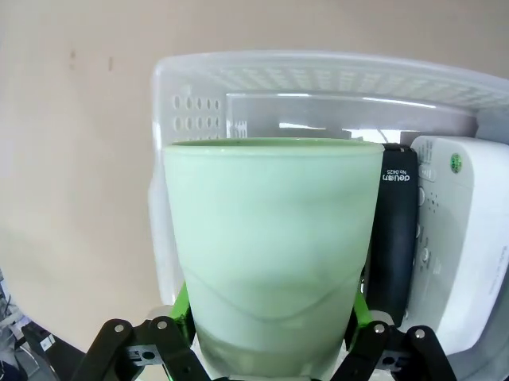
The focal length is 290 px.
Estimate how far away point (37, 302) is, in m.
0.375
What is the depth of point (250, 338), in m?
0.087
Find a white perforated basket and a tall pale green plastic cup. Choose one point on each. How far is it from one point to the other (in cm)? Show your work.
White perforated basket: pixel (241, 94), depth: about 19.9 cm
Tall pale green plastic cup: pixel (273, 213), depth: about 7.1 cm
Difference across the image: about 7.9 cm
Depth difference = 19.9 - 7.1 = 12.8 cm
Total distance = sqrt(difference across the image^2 + depth difference^2) = sqrt(7.9^2 + 12.8^2) = 15.0 cm
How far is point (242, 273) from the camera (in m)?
0.079
